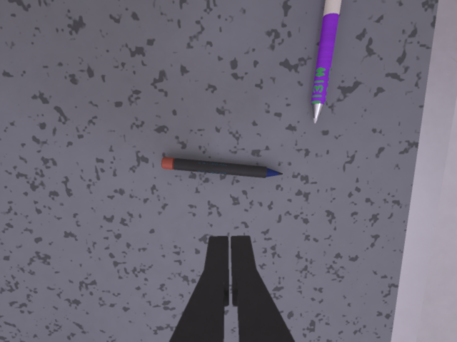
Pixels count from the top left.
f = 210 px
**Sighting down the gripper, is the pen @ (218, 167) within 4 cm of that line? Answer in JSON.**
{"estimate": true}

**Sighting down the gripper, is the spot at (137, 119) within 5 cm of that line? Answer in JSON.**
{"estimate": false}

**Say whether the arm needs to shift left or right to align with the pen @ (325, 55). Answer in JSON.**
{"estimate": "right"}

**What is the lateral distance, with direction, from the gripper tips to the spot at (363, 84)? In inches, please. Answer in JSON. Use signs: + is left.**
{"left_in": -3.9}

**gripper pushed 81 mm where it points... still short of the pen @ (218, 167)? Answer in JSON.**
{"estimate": false}

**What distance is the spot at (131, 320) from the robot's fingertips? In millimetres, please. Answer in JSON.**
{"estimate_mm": 176}

